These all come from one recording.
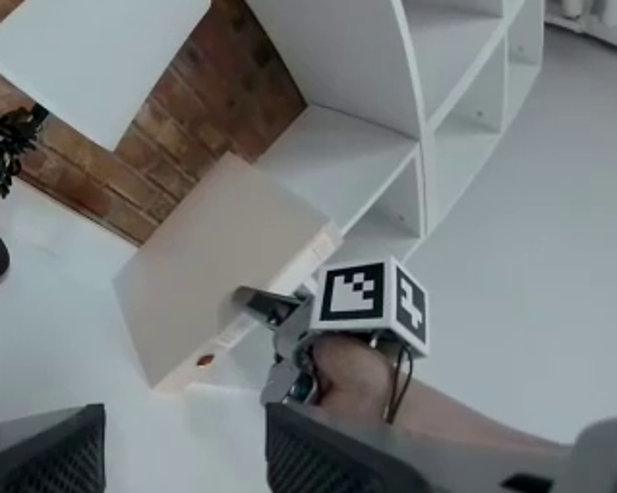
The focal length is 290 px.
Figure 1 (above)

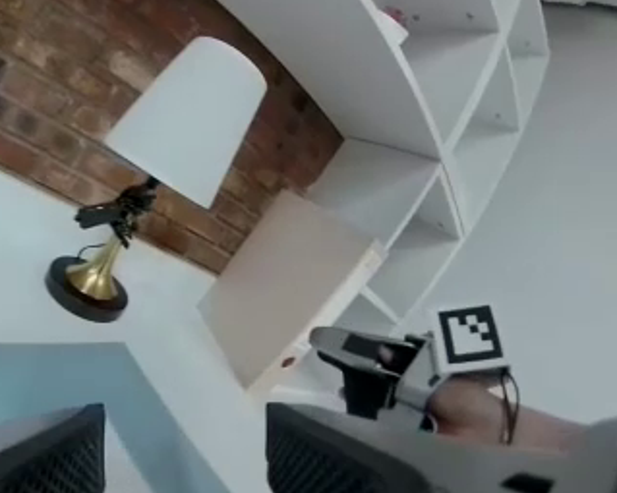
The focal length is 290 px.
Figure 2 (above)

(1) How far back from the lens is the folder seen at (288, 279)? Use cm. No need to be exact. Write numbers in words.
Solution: fifty-two centimetres
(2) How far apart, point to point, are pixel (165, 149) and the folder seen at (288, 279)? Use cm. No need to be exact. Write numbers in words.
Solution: thirty-two centimetres
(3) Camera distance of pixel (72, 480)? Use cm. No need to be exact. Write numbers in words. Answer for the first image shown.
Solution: five centimetres
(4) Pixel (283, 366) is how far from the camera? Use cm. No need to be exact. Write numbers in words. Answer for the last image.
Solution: forty-eight centimetres
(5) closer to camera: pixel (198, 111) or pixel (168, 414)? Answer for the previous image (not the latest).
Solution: pixel (168, 414)
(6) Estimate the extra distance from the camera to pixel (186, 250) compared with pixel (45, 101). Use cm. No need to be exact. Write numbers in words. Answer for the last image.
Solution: thirty centimetres
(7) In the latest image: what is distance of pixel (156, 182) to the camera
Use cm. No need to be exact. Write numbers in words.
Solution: thirty-four centimetres
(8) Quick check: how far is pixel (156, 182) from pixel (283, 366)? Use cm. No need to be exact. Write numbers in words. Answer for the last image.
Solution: thirty-six centimetres
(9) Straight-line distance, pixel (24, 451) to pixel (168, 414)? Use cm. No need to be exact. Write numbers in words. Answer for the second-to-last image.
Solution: thirty-six centimetres
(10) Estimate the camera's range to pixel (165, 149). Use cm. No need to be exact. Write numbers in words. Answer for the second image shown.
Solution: twenty-seven centimetres
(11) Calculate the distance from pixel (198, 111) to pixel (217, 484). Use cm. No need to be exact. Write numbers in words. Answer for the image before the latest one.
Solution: sixty centimetres
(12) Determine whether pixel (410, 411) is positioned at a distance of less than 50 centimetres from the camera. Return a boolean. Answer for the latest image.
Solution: true
